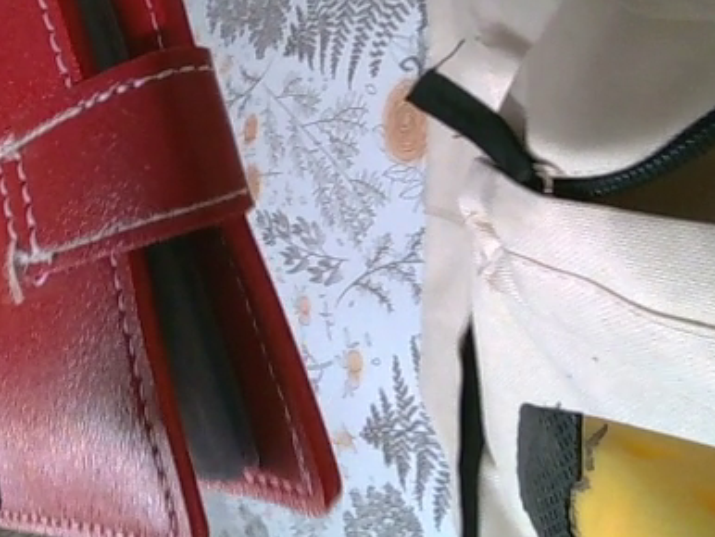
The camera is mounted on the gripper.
Q1. does the gripper's pointing line pass within 35 millimeters of the black zipper
Write 1 for yes and 0 for no.
A1. 0

Q2. Estimate the distance between the camera and the red wallet.
A2. 103 millimeters.

Q3. Please estimate how far the black zipper lies ahead of the gripper tips along its pointing axis.
A3. 106 millimeters.

Q4. The red wallet — how much sideways and how much up or down to line up?
A4. 30 millimeters left / 30 millimeters up.

